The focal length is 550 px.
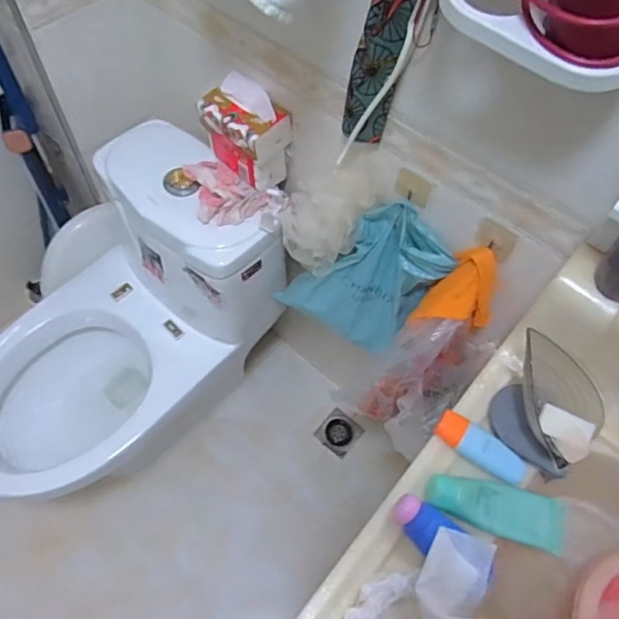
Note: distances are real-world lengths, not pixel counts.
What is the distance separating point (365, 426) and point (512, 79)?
1.117 meters

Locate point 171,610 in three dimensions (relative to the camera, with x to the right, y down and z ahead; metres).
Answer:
(-0.317, 0.692, 1.364)

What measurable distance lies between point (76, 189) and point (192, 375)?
0.557m

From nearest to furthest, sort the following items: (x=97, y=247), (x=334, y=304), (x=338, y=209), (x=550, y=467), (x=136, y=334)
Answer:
(x=550, y=467), (x=338, y=209), (x=334, y=304), (x=136, y=334), (x=97, y=247)

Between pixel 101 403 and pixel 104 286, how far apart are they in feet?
0.950

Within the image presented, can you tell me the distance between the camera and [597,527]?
769 mm

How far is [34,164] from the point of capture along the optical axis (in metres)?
1.236

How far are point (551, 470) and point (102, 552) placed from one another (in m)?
1.100

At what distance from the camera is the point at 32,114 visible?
1.167 m

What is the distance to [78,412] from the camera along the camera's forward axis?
4.406ft

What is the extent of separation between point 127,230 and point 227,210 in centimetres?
26.7

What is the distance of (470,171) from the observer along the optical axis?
0.738 m

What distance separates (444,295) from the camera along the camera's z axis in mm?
860

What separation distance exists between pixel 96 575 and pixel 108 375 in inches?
17.61

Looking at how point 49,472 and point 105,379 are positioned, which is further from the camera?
point 105,379

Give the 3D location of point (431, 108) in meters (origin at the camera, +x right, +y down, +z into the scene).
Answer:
(0.162, -0.266, 0.706)

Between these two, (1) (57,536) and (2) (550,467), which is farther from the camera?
(1) (57,536)

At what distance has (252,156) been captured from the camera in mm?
922

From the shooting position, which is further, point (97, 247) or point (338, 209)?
point (97, 247)

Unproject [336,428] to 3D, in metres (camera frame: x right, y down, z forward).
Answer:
(0.077, 0.326, 1.572)

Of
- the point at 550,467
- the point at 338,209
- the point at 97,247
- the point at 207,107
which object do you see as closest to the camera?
the point at 550,467

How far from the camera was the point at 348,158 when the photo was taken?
0.820m

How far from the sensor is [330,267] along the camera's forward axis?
974mm
